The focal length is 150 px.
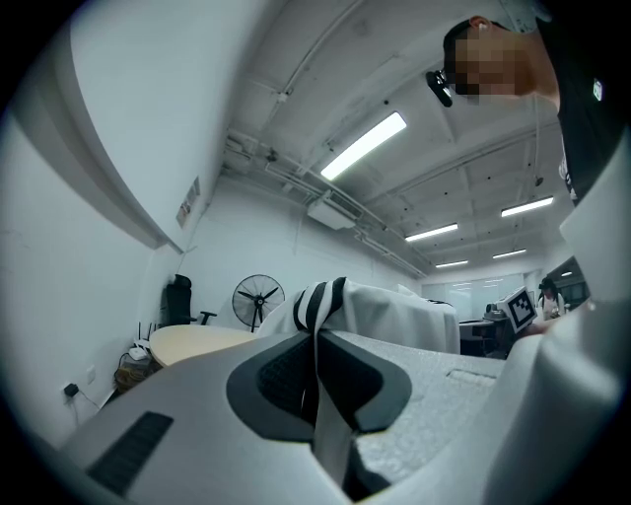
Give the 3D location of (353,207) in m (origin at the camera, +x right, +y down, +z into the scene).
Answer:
(0.756, -0.921, 2.933)

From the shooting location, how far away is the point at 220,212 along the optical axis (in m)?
2.22

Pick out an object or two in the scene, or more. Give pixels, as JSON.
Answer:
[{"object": "shirt", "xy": [384, 310]}]

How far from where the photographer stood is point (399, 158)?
6.988 ft

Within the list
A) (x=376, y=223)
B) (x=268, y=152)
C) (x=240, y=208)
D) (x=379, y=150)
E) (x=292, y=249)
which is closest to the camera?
(x=268, y=152)

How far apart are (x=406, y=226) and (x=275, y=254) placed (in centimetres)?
407.2

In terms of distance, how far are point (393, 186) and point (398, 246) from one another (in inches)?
114.79

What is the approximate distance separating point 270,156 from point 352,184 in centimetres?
181.8

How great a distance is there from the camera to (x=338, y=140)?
1938mm

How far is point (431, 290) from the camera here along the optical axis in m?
5.55

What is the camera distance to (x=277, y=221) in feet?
9.32

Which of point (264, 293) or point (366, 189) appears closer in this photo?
point (264, 293)

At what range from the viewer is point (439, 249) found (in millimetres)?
5323

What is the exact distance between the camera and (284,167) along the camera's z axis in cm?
242.6

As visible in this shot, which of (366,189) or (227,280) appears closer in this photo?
(227,280)

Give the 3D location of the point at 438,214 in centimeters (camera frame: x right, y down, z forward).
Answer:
(340.8, -106.6, 343.1)

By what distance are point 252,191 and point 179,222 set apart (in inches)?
61.99

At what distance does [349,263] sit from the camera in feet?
12.51
